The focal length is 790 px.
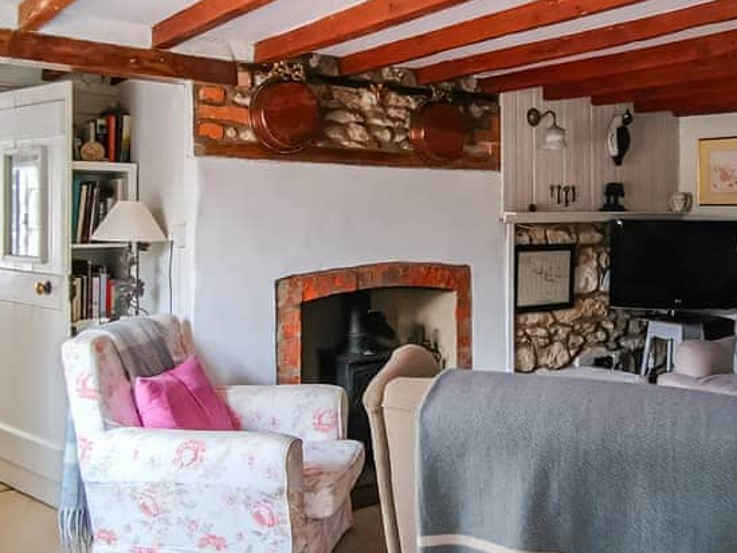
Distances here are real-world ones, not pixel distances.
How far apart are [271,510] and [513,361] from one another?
2471 mm

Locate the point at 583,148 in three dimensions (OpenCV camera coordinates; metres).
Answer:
(1.39, -0.83, 5.04)

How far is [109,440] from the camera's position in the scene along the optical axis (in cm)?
268

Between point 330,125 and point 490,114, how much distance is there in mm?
1106

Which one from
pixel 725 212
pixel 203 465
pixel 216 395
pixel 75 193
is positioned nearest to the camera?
pixel 203 465

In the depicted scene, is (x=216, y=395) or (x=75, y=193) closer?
(x=216, y=395)

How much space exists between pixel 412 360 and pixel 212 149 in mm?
2299

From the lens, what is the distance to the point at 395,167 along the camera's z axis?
416 cm

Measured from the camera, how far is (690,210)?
5.47 metres

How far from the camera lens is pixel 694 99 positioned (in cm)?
485

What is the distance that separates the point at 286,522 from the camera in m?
2.55

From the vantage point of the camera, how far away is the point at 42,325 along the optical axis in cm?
386

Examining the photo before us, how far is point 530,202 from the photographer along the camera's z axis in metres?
4.78

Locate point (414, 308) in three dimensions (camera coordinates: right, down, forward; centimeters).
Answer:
(27, 19, 472)

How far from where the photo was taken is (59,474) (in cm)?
373

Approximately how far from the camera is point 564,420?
1.21 metres

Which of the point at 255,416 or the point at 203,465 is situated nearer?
the point at 203,465

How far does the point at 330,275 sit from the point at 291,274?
0.69ft

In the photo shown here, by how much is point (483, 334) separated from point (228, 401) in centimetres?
179

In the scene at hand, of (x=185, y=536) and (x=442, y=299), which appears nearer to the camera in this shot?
(x=185, y=536)

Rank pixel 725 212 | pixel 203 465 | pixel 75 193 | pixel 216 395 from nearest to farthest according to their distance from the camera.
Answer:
1. pixel 203 465
2. pixel 216 395
3. pixel 75 193
4. pixel 725 212

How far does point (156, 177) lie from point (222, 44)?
735 millimetres

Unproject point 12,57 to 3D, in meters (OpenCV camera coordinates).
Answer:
(-1.42, -0.88, 3.23)
